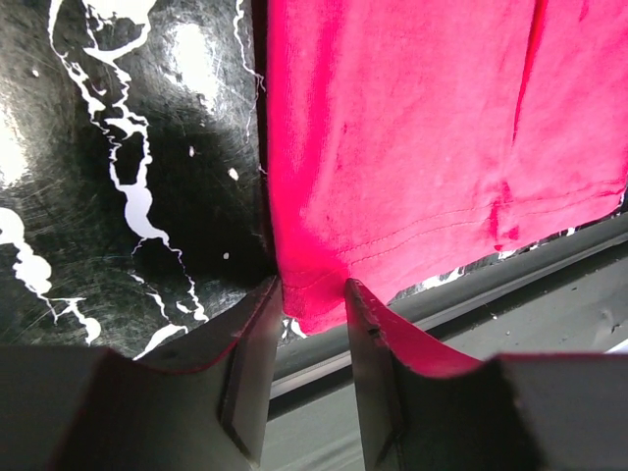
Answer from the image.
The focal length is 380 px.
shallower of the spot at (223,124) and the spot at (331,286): The spot at (223,124)
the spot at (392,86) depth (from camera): 13 cm
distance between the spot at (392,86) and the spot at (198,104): 7 cm
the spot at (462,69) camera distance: 14 cm
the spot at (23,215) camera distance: 10 cm
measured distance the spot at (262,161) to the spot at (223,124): 2 cm
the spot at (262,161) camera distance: 13 cm
